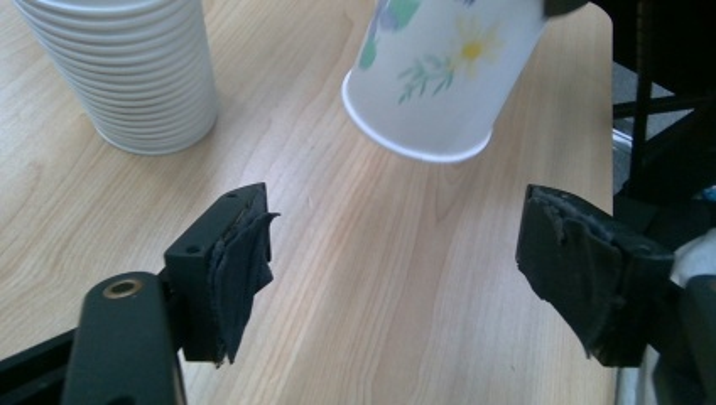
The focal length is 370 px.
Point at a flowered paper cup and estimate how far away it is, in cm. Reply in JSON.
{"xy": [446, 49], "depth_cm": 11.6}
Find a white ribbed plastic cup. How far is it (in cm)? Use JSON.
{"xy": [125, 46], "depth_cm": 15.1}
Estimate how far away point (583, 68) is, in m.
0.35
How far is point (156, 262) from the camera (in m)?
0.19
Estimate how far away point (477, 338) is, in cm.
20.8
